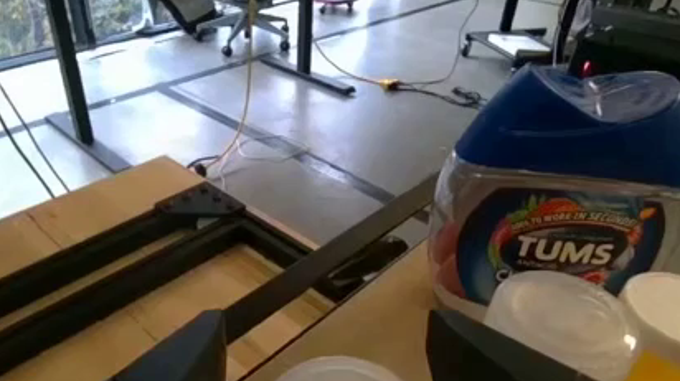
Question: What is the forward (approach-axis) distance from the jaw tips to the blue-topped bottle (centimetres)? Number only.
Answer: 5.6

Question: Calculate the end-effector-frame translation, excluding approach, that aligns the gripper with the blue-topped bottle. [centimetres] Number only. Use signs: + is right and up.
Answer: 7.2, 1.5

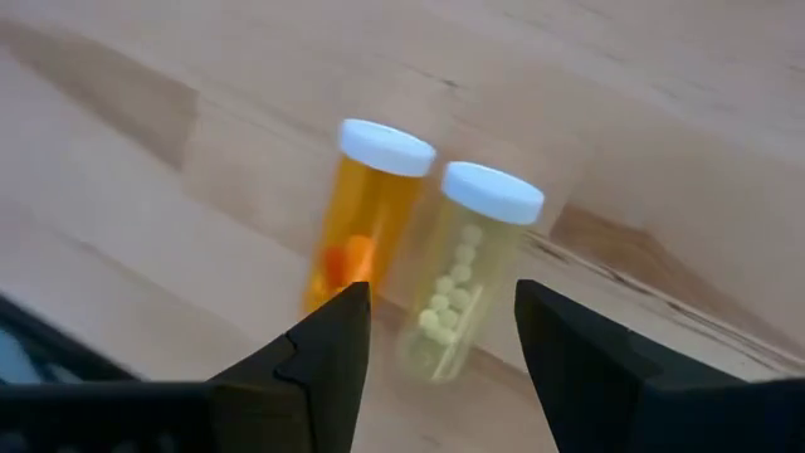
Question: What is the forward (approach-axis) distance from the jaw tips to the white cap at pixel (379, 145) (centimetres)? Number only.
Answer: 1.7

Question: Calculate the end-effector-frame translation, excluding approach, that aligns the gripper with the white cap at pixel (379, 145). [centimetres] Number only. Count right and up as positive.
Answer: -1.9, 3.7

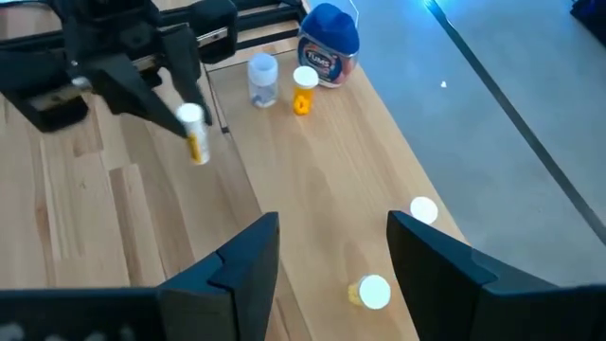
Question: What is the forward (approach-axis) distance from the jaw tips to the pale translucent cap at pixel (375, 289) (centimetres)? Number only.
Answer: 10.5

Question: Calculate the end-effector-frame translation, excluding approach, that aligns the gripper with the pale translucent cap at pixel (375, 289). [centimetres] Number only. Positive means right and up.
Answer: 4.4, -12.3

